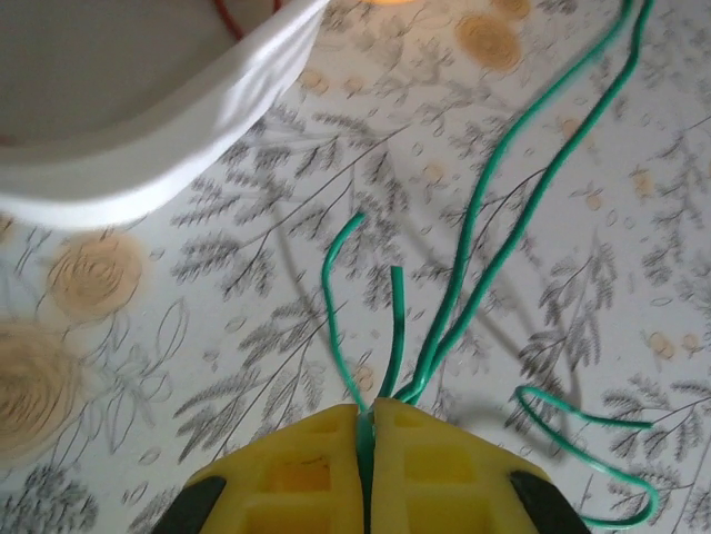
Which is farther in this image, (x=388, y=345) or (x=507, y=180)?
(x=507, y=180)

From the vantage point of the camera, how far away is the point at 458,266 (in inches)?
7.20

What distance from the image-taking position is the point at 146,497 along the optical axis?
0.13 m

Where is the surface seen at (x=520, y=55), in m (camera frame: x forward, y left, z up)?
(0.237, -0.089, 0.117)

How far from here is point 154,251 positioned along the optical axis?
0.15 metres

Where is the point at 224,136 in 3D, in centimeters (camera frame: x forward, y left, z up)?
(16.6, 5.2, 5.1)

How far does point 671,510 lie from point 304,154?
21.0 cm

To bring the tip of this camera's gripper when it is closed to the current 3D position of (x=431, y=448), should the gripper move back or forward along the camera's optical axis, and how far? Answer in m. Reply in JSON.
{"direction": "back", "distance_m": 0.022}

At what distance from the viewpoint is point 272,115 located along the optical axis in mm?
181

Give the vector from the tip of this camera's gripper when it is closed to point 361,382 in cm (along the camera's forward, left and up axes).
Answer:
(6.3, 0.1, -0.7)

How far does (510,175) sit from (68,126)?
185mm

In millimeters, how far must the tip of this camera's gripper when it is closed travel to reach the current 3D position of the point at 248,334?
71

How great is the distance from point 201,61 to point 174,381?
0.413ft

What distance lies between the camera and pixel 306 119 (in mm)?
185

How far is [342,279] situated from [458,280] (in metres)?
0.05

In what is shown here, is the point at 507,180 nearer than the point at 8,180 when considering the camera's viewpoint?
No

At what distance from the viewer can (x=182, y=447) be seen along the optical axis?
0.14 m

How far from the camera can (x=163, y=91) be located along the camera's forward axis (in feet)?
0.55

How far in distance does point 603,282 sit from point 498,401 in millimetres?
84

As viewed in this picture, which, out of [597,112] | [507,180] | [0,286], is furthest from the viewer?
[597,112]

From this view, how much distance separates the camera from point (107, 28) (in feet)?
0.55

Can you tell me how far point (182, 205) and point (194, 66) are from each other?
0.06m

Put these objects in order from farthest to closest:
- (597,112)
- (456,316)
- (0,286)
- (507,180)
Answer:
(597,112)
(507,180)
(456,316)
(0,286)

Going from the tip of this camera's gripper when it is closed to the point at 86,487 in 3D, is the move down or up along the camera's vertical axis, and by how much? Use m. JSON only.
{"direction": "down", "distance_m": 0.030}

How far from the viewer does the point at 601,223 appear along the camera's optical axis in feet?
0.70

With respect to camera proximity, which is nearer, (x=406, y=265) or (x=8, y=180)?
(x=8, y=180)

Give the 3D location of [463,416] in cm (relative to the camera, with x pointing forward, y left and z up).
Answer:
(16.4, -4.0, -5.6)
